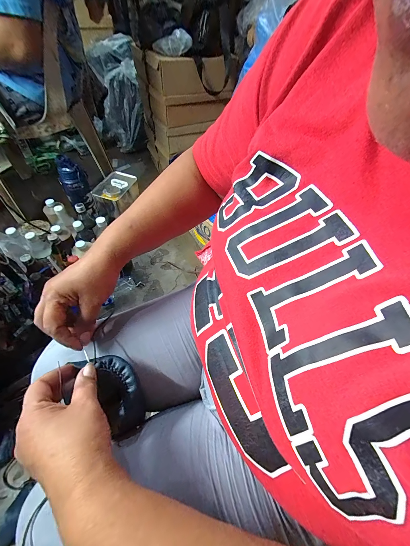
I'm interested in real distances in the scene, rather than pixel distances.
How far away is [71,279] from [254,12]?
1017 millimetres

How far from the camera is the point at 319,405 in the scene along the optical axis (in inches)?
4.67

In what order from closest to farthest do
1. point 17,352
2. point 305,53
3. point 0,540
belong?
point 305,53 < point 0,540 < point 17,352

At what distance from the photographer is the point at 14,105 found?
2.121 feet

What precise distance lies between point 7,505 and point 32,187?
1.175 meters

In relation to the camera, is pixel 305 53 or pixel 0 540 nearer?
pixel 305 53

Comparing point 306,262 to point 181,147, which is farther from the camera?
point 181,147

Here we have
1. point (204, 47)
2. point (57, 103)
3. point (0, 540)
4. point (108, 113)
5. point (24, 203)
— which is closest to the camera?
point (0, 540)

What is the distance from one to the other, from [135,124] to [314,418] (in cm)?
152.4

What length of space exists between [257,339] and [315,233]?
83mm

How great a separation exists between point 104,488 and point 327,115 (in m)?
0.298

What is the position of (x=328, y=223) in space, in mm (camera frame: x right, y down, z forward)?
(82, -33, 154)

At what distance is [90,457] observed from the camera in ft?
0.583

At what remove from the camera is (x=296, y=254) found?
0.162m

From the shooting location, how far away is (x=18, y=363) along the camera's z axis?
0.637 m

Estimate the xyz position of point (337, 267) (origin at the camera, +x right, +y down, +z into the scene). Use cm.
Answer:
(8.4, -0.3, 14.5)

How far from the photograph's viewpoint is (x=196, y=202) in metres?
0.330

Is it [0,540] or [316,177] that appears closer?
[316,177]

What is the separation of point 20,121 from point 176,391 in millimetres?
865

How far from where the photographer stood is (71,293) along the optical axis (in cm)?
26.4

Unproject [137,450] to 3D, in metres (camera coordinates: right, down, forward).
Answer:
(-0.077, 0.204, 0.264)

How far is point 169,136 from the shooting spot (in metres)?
0.964

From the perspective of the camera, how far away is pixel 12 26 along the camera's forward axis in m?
0.496
